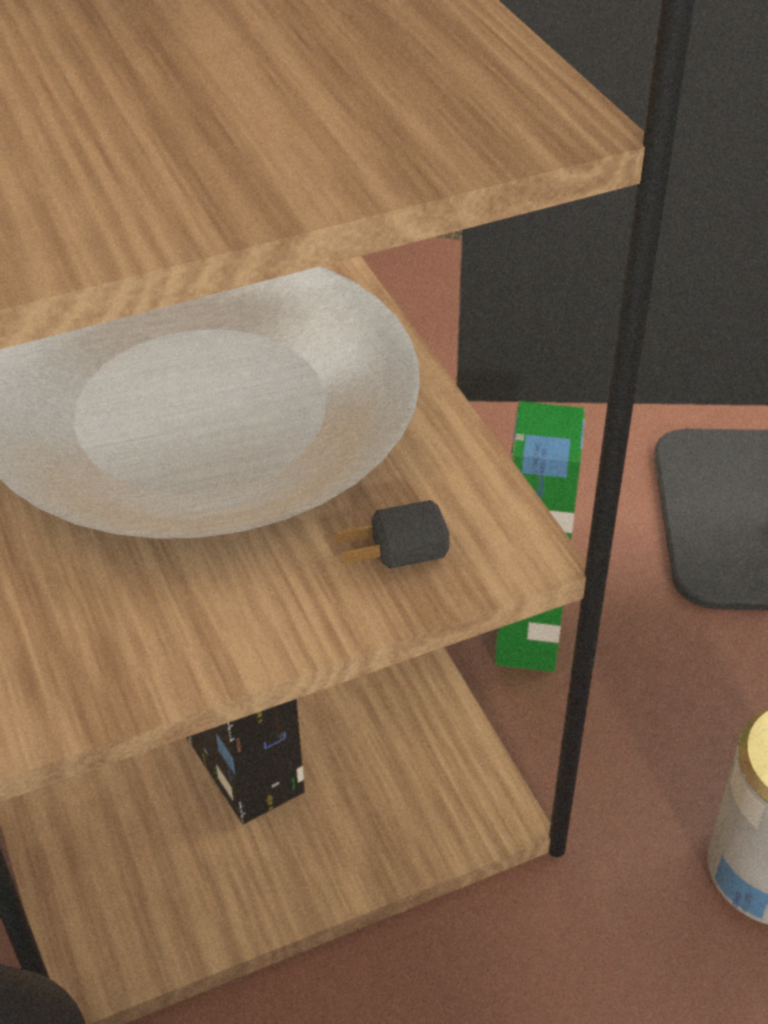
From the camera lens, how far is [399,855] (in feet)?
2.542

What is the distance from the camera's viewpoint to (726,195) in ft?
2.588

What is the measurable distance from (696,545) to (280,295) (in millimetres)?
354

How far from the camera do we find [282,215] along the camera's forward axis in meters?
0.448

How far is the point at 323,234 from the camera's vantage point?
44.4 cm

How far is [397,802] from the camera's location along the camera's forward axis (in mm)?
799

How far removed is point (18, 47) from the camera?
530 millimetres

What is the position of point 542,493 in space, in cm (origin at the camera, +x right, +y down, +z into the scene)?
(8.7, -1.0, 77.4)

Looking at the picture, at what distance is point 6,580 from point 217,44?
0.254 metres

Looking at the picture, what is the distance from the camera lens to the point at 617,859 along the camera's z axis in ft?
2.584

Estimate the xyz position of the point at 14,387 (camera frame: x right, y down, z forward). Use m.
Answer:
(-0.184, -0.062, 0.701)

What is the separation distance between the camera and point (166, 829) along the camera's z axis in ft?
2.585

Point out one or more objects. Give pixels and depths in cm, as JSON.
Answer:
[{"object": "plug", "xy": [400, 535], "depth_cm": 62.2}]

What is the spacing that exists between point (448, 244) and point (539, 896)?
0.626 meters

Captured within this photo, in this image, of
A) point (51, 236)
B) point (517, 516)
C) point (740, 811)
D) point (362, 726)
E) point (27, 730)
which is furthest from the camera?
point (362, 726)

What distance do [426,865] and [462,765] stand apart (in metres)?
0.069

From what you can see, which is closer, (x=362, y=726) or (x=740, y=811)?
(x=740, y=811)

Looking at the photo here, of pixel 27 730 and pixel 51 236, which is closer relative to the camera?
pixel 51 236
